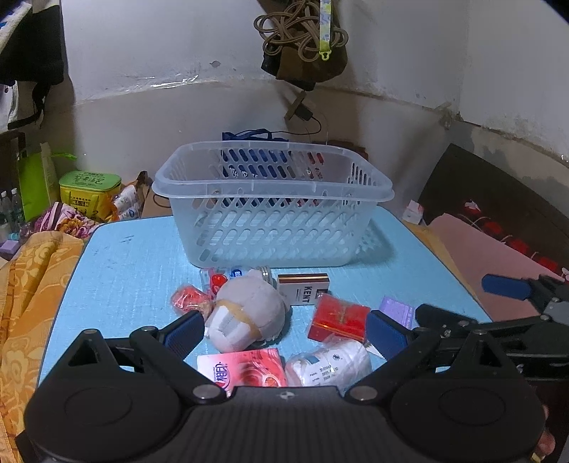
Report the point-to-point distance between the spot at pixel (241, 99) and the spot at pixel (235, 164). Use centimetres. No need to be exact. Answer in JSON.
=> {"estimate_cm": 65}
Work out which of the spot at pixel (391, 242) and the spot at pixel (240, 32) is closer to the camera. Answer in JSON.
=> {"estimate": "spot at pixel (391, 242)"}
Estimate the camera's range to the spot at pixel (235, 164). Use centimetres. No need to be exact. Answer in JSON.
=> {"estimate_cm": 41}
